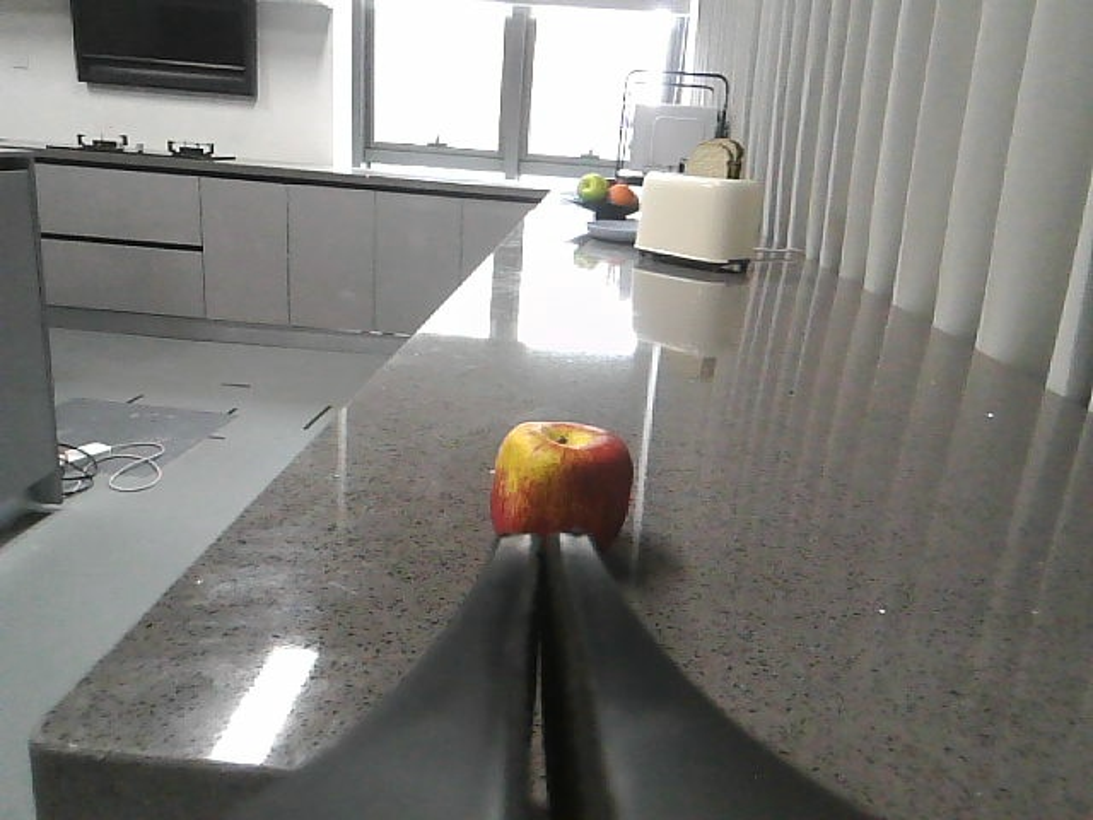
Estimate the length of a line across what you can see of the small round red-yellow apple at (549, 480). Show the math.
True size ≈ 7.1 cm
Opposite edges: (492, 474), (631, 491)
Size in pixels = sqrt((631 - 492)^2 + (491 - 474)^2) = 140 px
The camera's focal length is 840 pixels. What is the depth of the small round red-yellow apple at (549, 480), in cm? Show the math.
Depth = focal length * true size / size in pixels = 840 * 7.1 / 140 = 42.6 cm
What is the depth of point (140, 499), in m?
2.481
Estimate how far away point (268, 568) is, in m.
0.394
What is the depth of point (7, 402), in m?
2.148
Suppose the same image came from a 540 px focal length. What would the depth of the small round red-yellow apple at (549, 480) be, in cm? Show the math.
Depth = focal length * true size / size in pixels = 540 * 7.1 / 140 = 27.4 cm
